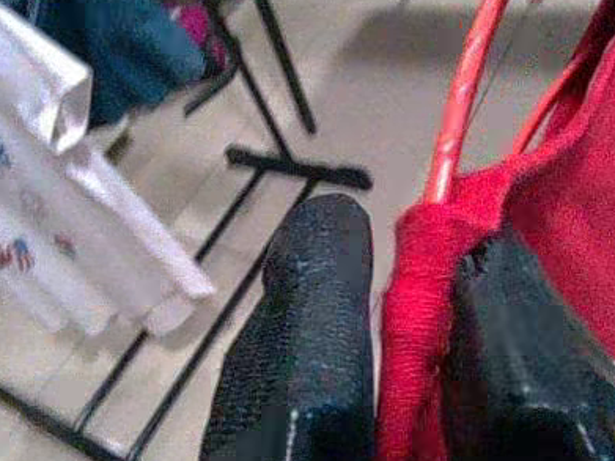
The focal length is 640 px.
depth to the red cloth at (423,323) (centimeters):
7.2
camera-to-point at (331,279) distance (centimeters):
7.0
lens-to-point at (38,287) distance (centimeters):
94.4
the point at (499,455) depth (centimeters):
6.1
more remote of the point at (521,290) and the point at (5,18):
point at (5,18)
